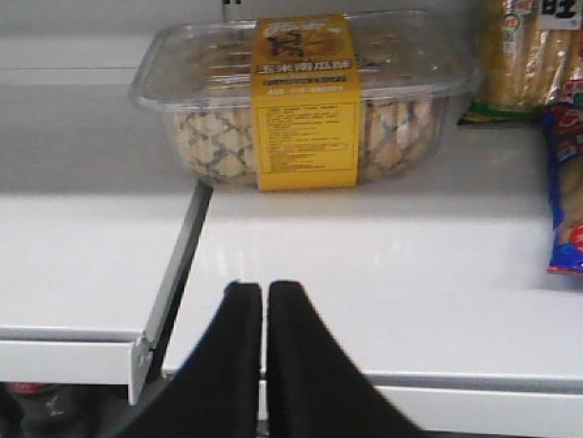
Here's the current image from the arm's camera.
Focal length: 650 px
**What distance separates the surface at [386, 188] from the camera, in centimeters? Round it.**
Roughly 48 centimeters.

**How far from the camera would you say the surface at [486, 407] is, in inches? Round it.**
Roughly 13 inches.

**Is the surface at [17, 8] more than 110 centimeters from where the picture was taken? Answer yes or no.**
No.

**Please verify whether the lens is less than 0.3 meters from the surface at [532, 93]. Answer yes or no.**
No.

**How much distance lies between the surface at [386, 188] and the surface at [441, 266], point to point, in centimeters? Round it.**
Roughly 9 centimeters.

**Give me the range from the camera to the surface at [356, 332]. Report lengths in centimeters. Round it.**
Roughly 36 centimeters.

